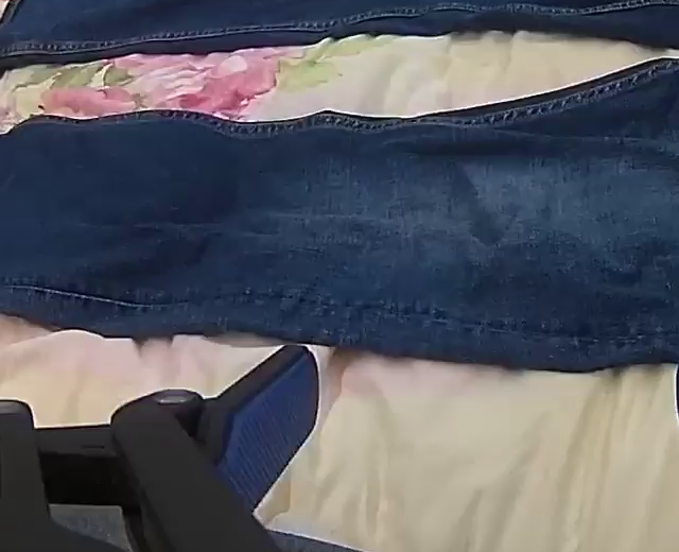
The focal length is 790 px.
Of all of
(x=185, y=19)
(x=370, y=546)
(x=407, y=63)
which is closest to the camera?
(x=370, y=546)

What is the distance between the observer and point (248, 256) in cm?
45.2

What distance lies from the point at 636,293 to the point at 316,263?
171mm

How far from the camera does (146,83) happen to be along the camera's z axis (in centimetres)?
61.2

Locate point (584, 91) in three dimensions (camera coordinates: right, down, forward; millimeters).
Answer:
(154, -116, 476)

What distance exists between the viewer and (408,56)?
1.826 ft

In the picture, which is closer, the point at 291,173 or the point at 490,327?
the point at 490,327

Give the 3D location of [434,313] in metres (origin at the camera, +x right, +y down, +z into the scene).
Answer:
(0.047, 0.019, 0.398)

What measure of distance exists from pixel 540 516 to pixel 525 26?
37.1 cm

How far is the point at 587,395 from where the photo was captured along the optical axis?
0.353 meters

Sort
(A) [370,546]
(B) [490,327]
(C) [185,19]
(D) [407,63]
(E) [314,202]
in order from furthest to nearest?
1. (C) [185,19]
2. (D) [407,63]
3. (E) [314,202]
4. (B) [490,327]
5. (A) [370,546]

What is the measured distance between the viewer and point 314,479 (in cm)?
36.3

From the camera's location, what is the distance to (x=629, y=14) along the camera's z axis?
51.5 cm

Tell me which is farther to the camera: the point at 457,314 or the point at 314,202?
the point at 314,202

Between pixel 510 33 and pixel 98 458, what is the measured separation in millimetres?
523

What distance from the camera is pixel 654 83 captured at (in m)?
0.455

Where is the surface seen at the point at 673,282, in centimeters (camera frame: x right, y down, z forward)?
(16.4, 0.6, 37.0)

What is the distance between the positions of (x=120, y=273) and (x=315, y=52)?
237 millimetres

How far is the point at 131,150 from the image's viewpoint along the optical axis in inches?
20.61

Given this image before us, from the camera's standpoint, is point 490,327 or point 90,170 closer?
point 490,327

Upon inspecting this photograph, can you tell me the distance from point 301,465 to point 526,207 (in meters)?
0.185

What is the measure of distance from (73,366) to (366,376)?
16.8 cm

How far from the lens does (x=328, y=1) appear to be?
633mm
